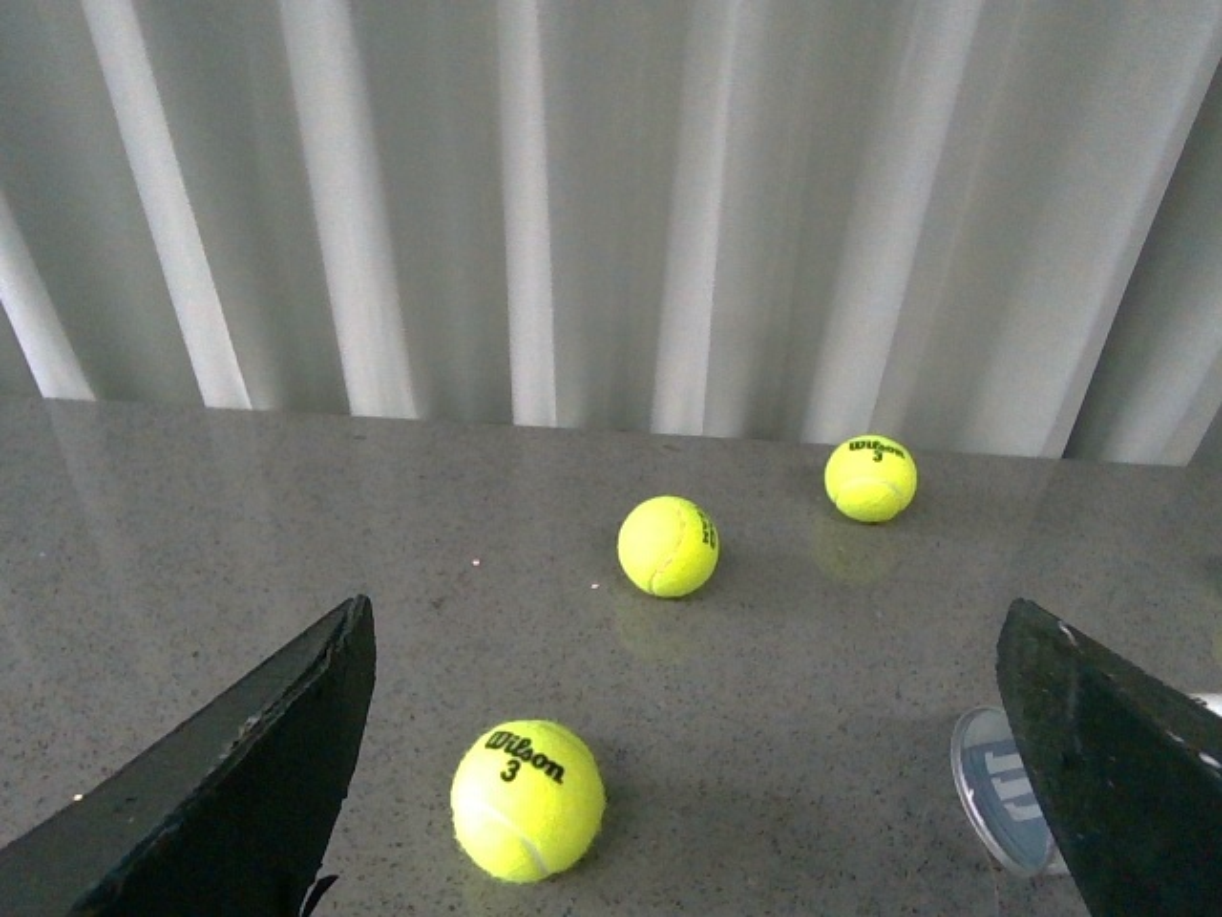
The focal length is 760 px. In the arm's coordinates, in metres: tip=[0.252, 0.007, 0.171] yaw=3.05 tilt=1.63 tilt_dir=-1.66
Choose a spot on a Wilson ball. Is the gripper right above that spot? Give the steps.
Wilson ball: pixel (529, 799)
Going straight down, the gripper lands: below the image
Gap right in the image ≈ -0.037 m
Gap up in the image ≈ 0.143 m
Image right, in the arm's axes = (cos(yaw), sin(yaw)) = (cos(3.05), sin(3.05)) = (-0.996, 0.091)
Image up, in the arm's axes = (-sin(yaw), cos(yaw)) = (-0.091, -0.996)
Move = gap right × image right + gap up × image up = -0.037 × (-0.996, 0.091) + 0.143 × (-0.091, -0.996) = (0.024, -0.146) m
Target = tip + move = (0.252, 0.007) + (0.024, -0.146) = (0.276, -0.139) m
Length of the move = √(0.024² + (-0.146)²) = 0.148 m
Lined up (within 0.02 m)? 0.148 ≥ 0.02, so no
